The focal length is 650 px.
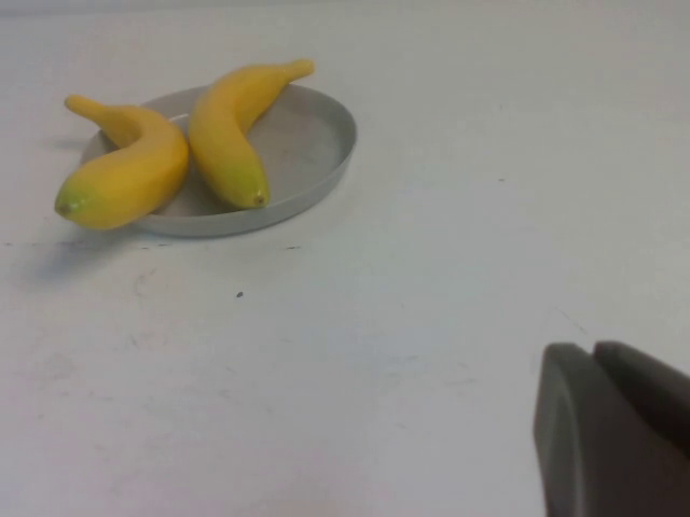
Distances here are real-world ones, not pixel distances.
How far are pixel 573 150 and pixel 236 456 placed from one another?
0.313 meters

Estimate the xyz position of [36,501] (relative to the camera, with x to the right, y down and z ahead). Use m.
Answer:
(-0.127, 0.095, 0.272)

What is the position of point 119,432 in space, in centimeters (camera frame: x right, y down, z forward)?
(-10.1, 7.2, 29.6)

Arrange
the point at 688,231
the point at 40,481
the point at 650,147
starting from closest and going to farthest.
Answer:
the point at 40,481
the point at 688,231
the point at 650,147

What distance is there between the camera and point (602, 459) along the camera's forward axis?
0.081 meters

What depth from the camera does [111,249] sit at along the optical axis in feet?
1.293

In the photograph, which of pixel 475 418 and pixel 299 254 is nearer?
pixel 475 418

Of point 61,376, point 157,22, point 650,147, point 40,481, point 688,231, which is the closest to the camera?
point 40,481

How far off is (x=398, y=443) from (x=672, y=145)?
30.6 cm

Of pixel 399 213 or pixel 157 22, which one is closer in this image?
pixel 399 213

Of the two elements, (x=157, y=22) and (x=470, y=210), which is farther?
(x=157, y=22)

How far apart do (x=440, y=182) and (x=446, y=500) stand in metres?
0.228

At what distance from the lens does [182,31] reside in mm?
653

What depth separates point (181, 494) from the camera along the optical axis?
0.274m

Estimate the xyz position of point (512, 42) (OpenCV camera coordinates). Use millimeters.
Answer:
(152, -207, 592)

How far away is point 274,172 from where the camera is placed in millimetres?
451

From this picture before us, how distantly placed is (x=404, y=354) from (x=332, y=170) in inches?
6.73

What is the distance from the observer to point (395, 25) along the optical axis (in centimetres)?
63.6

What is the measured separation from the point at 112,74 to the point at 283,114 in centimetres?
18.5

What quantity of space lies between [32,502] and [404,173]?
0.292 m

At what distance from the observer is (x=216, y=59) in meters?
0.597

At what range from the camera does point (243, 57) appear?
1.962ft

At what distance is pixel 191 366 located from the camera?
0.327m
